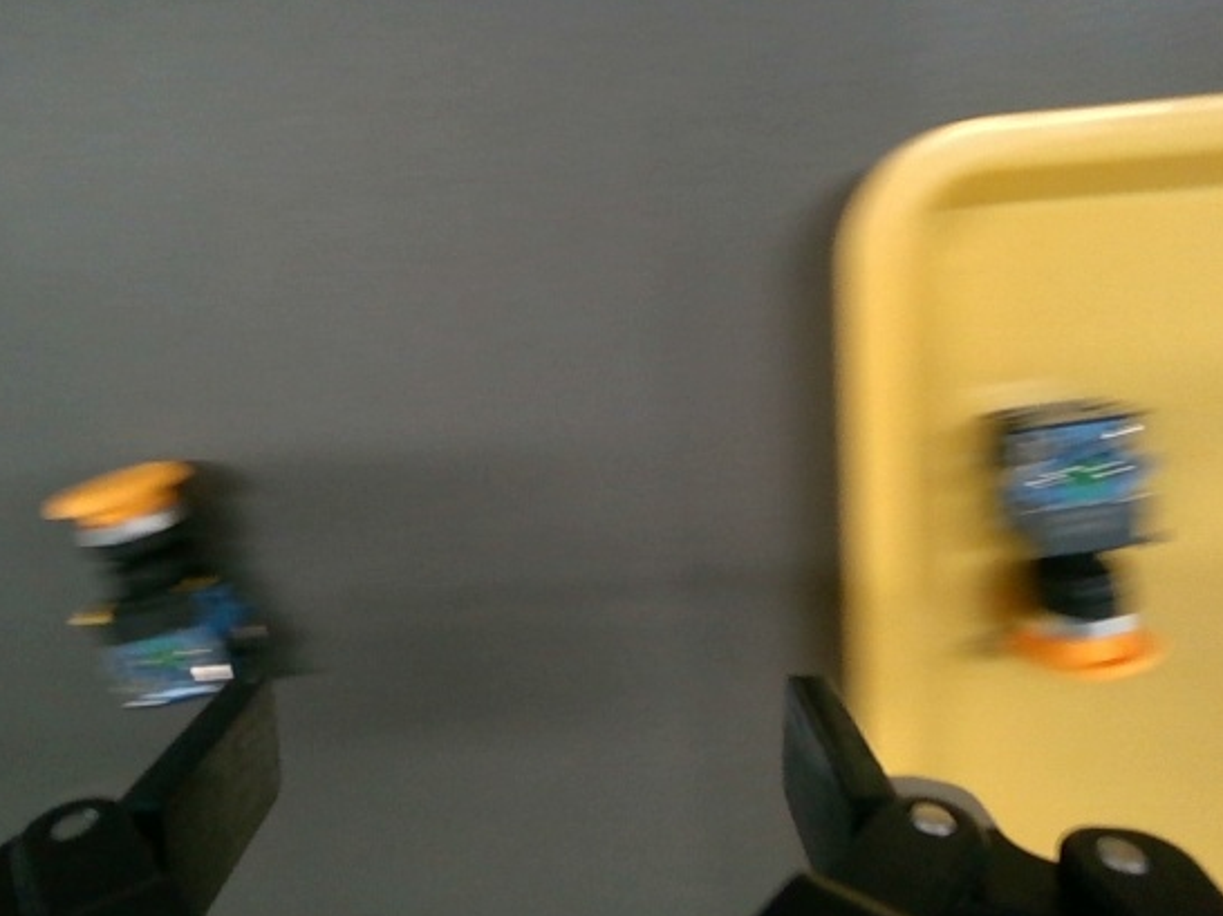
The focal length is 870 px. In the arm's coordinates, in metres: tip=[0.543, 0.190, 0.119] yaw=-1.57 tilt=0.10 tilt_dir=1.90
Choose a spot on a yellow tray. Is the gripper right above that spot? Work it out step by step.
Yellow tray: at (1053, 254)
Where the gripper would land: (570, 521)
Gap right in the image ≈ 0.149 m
Gap up in the image ≈ 0.087 m
Image right, in the arm's axes = (cos(yaw), sin(yaw)) = (cos(-1.57), sin(-1.57)) = (0.001, -1.000)
Image up, in the arm's axes = (-sin(yaw), cos(yaw)) = (1.000, 0.001)
Move = gap right × image right + gap up × image up = 0.149 × (0.001, -1.000) + 0.087 × (1.000, 0.001) = (0.087, -0.149) m
Target = tip + move = (0.543, 0.190) + (0.087, -0.149) = (0.630, 0.041) m
Distance to move = √(0.087² + (-0.149)²) = 0.173 m
Lined up (within 0.02 m)? 0.173 ≥ 0.02, so no
